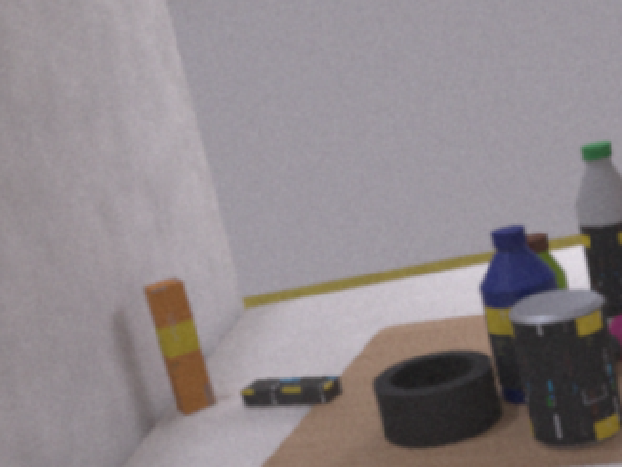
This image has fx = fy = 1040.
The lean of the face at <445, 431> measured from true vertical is 0 deg.
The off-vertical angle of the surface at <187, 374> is 0 deg.
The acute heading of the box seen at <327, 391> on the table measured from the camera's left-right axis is 29 deg.
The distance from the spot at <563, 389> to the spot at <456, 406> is 10.6 centimeters.
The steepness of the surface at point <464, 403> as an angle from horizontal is 90 deg.
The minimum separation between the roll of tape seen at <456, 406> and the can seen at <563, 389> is 4.2 centimeters.
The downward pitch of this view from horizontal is 10 deg.
